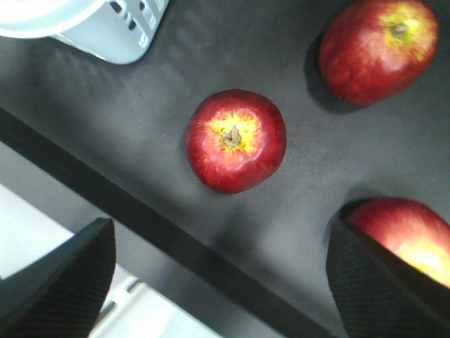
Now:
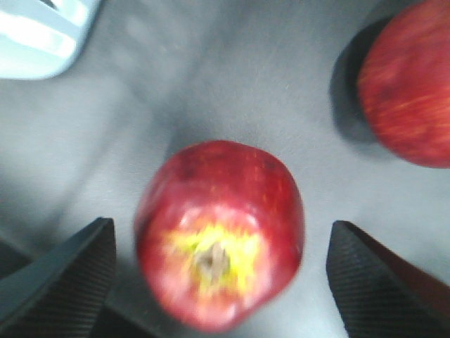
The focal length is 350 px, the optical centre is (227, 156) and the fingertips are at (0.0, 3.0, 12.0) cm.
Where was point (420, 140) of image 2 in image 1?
[349, 80]
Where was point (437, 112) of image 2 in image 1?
[353, 58]
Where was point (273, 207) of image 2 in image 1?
[264, 108]
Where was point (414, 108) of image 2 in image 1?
[342, 60]
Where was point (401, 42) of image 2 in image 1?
[335, 27]
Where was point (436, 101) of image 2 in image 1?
[351, 52]
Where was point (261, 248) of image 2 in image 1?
[257, 126]
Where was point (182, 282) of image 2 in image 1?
[215, 146]
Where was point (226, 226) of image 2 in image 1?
[239, 115]
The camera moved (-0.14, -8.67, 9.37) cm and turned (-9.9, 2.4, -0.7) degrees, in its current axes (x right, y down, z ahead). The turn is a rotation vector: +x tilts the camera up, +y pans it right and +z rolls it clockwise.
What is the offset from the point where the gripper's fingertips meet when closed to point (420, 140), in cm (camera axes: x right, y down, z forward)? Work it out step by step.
Match in image 1: (349, 80)
Lens distortion: small
Without the rotation = (349, 80) rotated by (9.9, -2.4, 0.7) degrees = (340, 17)
Shift in y = 17 - 140 = -123 px
Pixels from centre = 17 - 156 = -139 px
Depth = (focal length * move down - pixels from centre * move ahead) / shift = (350 * (-8.67) - (-139) * 9.37) / (-123) = (-3034.5 - (-1302.43)) / (-123) = -1732.07 / (-123) = 14.1 cm
Right of the camera ~ 7.6 cm
Down from the camera ~ -0.6 cm
Offset = (right, down, depth) - fingertips = (7.6, -0.6, 14.1) - (0.0, 3.0, 12.0) = (7.6, -3.6, 2.1) cm
Would the fingertips close on that exact spot? no
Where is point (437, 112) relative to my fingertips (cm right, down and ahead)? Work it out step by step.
Match in image 1: (353, 58)
Lens distortion: small
Without the rotation = (353, 58) rotated by (9.9, -2.4, 0.7) degrees = (346, -8)
Shift in y = -8 - 112 = -120 px
Pixels from centre = -8 - 156 = -164 px
Depth = (focal length * move down - pixels from centre * move ahead) / shift = (350 * (-8.67) - (-164) * 9.37) / (-120) = (-3034.5 - (-1536.68)) / (-120) = -1497.82 / (-120) = 12.5 cm
Right of the camera ~ 7.4 cm
Down from the camera ~ -1.5 cm
Offset = (right, down, depth) - fingertips = (7.4, -1.5, 12.5) - (0.0, 3.0, 12.0) = (7.4, -4.5, 0.5) cm
Would the fingertips close on that exact spot? no
